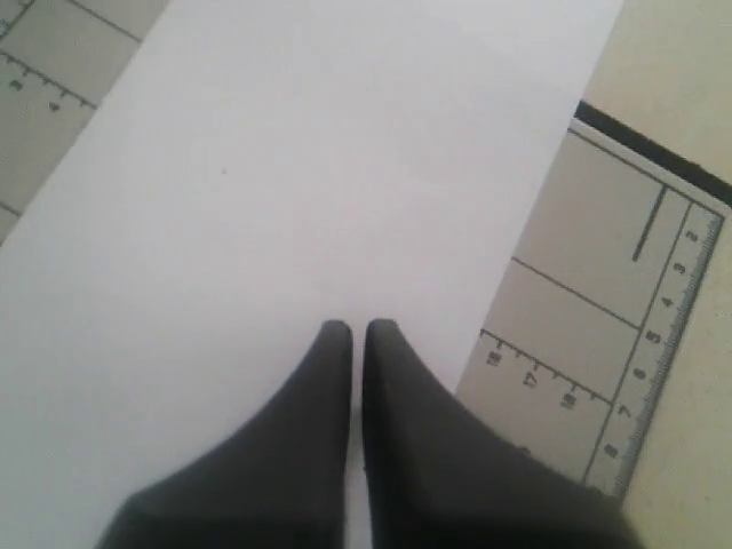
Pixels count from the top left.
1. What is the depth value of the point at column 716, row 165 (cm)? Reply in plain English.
Its depth is about 16.9 centimetres.
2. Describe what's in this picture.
A close-up looking down past two dark gripper fingers at a large plain white sheet lying over a grey board with printed ruler markings, on a beige surface.
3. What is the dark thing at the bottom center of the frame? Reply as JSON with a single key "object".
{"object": "gripper fingers"}
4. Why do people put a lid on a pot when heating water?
It traps heat and steam so the water boils faster.
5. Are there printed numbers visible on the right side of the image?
Yes, along a ruler scale.
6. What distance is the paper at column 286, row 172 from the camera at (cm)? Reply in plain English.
Close to 15.2 centimetres.
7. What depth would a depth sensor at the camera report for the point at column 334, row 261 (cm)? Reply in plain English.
The camera is 14.7 centimetres from the point at column 334, row 261.
